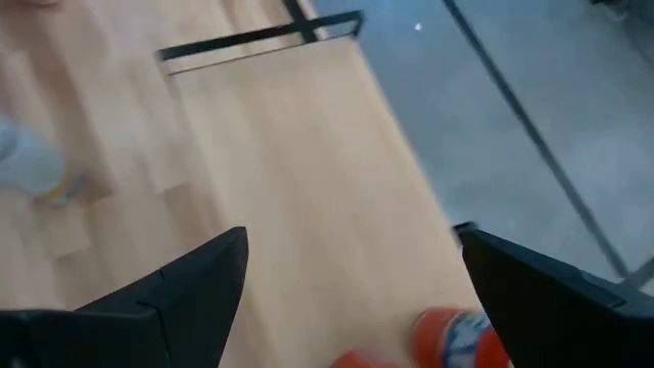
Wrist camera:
How far does the camera sit from point 104,24? (Unit: m) -> About 0.466m.
Camera-to-point 544,33 range? (Unit: m) -> About 1.941m.
Not the pixel distance, the real one: how far is point 199,314 from point 92,194? (Unit: m) -> About 0.419m.
Straight-line distance, point 457,97 to point 586,38? (Unit: m) -> About 1.100m.
what depth is point 586,38 at
(Unit: m) -> About 2.012m.
